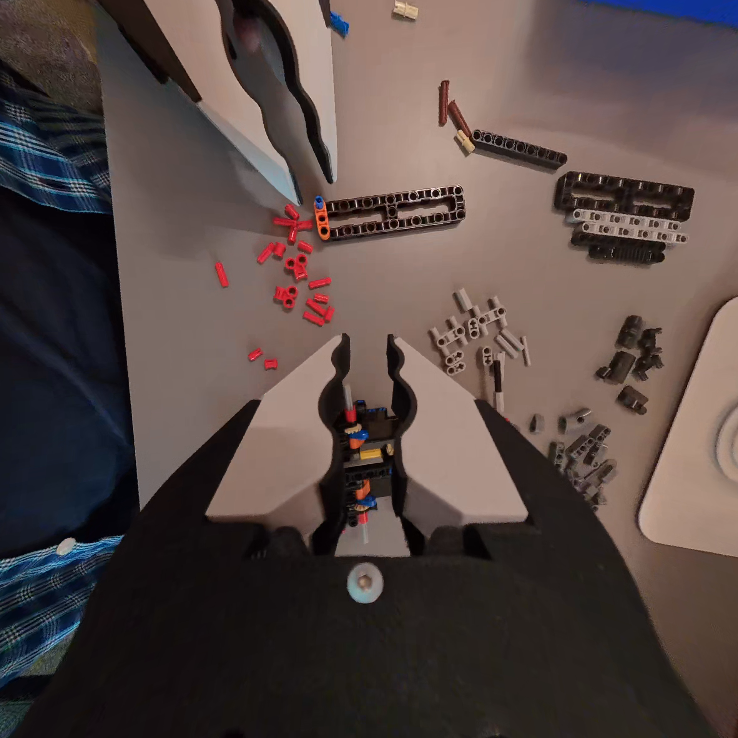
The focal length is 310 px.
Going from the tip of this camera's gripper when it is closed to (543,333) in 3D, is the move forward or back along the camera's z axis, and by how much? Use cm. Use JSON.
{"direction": "forward", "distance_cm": 9.3}

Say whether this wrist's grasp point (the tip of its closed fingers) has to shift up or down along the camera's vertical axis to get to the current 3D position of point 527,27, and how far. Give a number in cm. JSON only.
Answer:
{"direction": "up", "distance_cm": 21.6}

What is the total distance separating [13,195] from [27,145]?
32 mm

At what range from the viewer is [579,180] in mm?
221

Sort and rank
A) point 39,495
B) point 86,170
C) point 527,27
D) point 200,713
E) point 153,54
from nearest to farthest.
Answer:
point 200,713
point 153,54
point 39,495
point 527,27
point 86,170

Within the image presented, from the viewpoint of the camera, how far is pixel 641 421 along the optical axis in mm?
266

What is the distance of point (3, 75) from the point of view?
8.76 inches

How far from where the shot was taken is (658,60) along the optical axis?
0.724 feet

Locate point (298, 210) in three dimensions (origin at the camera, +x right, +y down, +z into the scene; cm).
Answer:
(-4.9, -11.0, 21.5)

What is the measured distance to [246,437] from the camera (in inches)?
3.19

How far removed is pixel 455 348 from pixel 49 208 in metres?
0.28

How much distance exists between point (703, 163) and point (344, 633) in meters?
0.38

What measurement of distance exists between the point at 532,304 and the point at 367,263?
0.435ft

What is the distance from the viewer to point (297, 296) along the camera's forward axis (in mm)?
223

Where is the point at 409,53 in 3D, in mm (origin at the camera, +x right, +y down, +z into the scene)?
(27, -209, 206)

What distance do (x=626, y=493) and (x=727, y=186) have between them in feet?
0.85

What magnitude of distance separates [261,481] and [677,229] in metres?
0.33

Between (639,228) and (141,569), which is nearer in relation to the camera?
(141,569)

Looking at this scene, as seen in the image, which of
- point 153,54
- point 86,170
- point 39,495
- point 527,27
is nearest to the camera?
point 153,54

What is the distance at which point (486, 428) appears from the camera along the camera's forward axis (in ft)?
0.28

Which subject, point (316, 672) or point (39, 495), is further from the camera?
point (39, 495)

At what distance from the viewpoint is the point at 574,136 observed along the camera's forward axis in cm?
22.4

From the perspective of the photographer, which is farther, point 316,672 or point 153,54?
point 153,54

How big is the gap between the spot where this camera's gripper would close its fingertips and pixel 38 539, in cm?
22.9

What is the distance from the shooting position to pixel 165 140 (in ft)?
0.66

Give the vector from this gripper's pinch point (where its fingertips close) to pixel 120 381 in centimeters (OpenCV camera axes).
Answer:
(-17.5, 2.3, 6.5)

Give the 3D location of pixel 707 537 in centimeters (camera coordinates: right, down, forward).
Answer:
(31.2, 15.5, 28.6)
